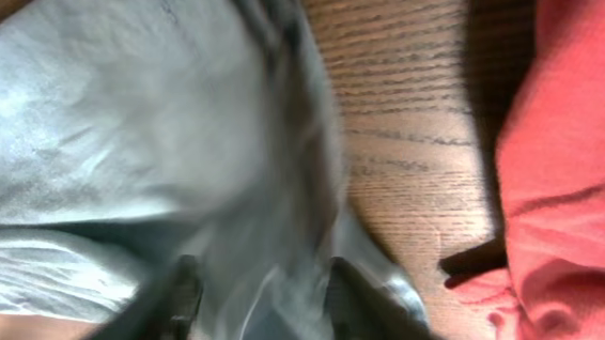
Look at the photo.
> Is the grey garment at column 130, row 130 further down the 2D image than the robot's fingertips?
No.
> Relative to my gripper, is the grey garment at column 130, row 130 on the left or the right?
My answer: left.
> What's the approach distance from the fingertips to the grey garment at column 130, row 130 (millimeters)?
It's 41 mm.
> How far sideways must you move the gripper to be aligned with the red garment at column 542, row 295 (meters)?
Around 0.082 m to the right.
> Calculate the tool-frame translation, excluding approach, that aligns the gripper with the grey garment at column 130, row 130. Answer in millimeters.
It's 45 mm to the left and 26 mm up.
